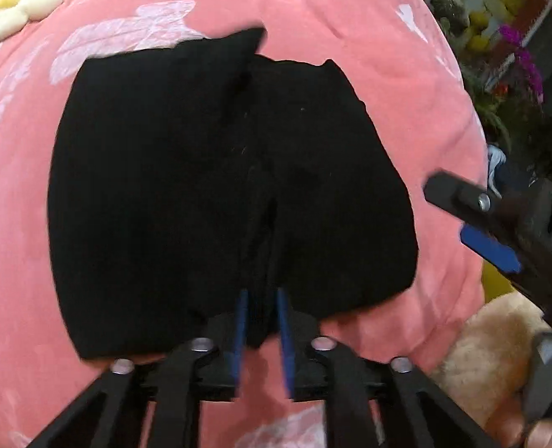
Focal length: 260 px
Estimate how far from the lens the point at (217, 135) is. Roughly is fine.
16 centimetres
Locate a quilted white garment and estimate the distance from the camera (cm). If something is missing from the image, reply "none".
none
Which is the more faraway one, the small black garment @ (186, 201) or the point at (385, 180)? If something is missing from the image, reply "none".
The point at (385, 180)
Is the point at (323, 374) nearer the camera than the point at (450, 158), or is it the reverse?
The point at (323, 374)
